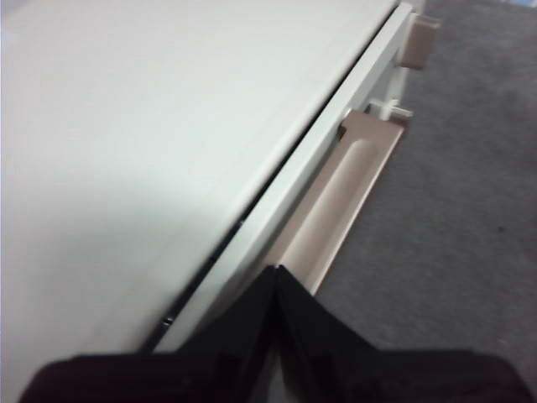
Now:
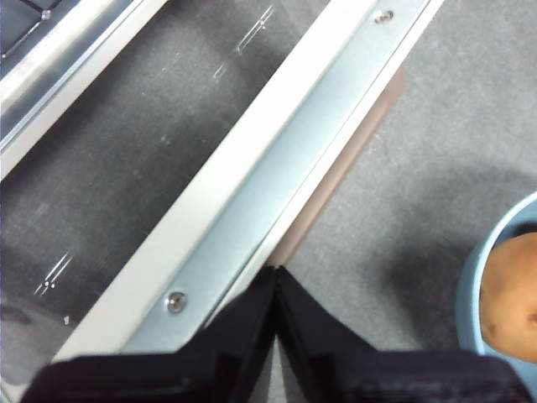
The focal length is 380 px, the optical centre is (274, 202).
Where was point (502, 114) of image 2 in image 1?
out of view
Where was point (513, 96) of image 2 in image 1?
out of view
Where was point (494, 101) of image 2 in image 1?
out of view
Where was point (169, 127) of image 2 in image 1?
hidden
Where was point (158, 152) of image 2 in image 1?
hidden
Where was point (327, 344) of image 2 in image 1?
on the gripper
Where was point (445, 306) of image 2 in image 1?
out of view
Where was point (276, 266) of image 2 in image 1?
on the gripper
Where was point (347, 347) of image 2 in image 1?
on the gripper
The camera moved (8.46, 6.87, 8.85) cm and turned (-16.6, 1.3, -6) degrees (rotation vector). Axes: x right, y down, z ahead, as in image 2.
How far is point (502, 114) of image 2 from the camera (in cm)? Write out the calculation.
Match in image 1: out of view, so can't triangulate
Depth ≈ 23.1 cm
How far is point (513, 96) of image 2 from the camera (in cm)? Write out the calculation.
Match in image 1: out of view, so can't triangulate
Depth ≈ 23.5 cm
